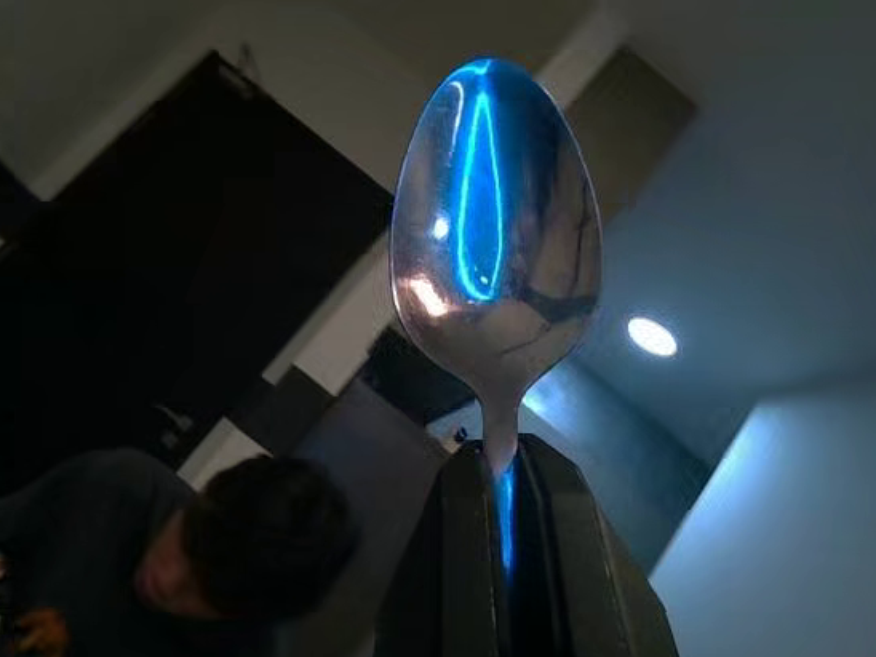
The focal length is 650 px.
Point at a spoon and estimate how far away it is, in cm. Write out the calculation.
Pixel: (494, 221)
Endpoints: (389, 266), (601, 266)
Size in the image = 601 − 389 = 212 px
Actual size ≈ 4.1 cm
Depth = focal length × actual size / size in the image = 650 × 4.1 / 212 = 12.6 cm
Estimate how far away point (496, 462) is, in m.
0.103
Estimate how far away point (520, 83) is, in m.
0.126
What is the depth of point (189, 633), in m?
0.873
